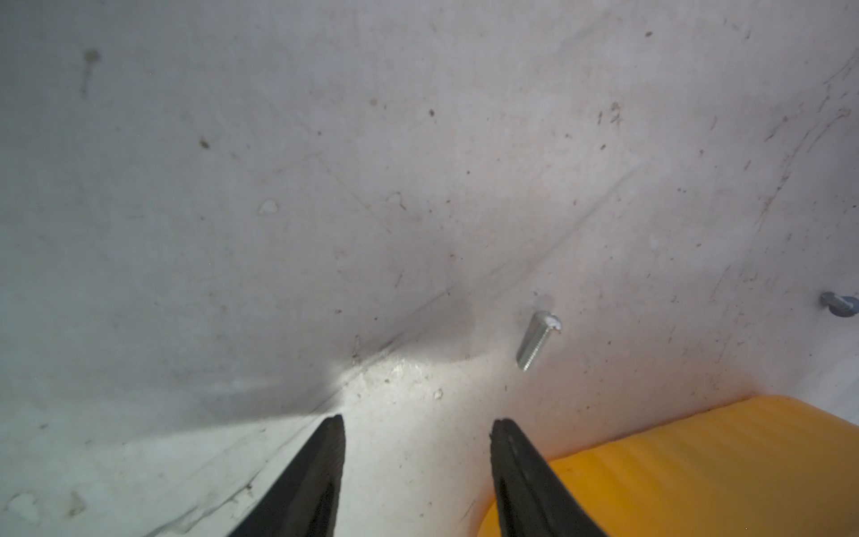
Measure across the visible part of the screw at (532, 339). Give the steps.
True size ≈ 2.1 cm
Opposite edges: (516, 358), (553, 315)
Apparent size = sqrt((553 - 516)^2 + (358 - 315)^2) = 57 px
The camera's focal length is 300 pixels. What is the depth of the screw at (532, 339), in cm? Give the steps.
Distance from the camera = focal length * true size / apparent size = 300 * 2.1 / 57 = 11.1 cm
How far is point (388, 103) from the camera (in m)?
0.080
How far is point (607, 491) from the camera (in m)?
0.119
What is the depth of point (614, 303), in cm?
12.6
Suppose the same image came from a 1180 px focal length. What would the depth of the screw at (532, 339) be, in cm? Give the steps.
Distance from the camera = focal length * true size / apparent size = 1180 * 2.1 / 57 = 43.5 cm
